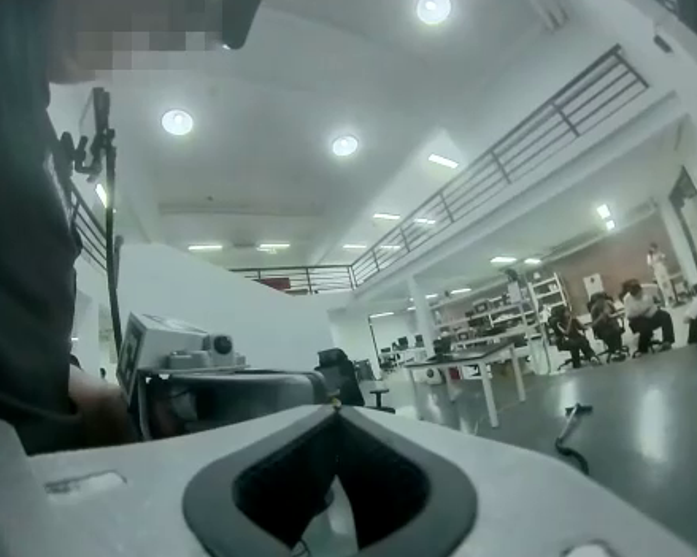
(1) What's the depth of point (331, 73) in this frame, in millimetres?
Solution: 3228 mm
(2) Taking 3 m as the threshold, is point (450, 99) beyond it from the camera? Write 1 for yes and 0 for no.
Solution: 1
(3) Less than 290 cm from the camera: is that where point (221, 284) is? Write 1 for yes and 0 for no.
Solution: 0
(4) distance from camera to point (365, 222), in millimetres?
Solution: 7730 mm
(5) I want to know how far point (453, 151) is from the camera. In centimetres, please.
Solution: 532.8 cm
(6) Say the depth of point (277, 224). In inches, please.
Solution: 281.5 in
